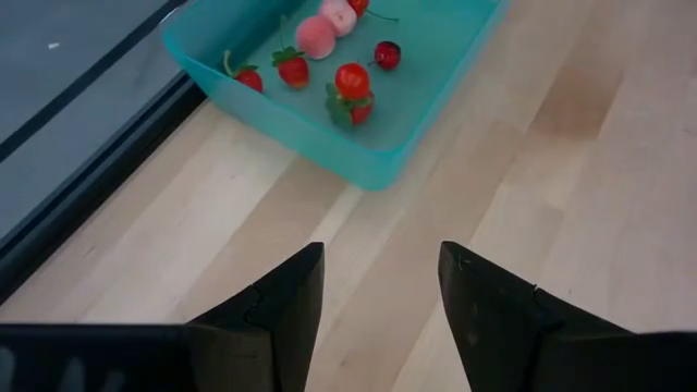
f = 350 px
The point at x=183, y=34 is six centimetres above the table.
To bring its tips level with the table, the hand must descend twelve centimetres.
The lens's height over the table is twenty-three centimetres.
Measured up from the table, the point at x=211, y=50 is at three centimetres.
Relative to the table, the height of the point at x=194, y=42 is five centimetres.
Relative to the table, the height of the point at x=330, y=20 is two centimetres.
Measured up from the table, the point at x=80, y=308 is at zero centimetres.
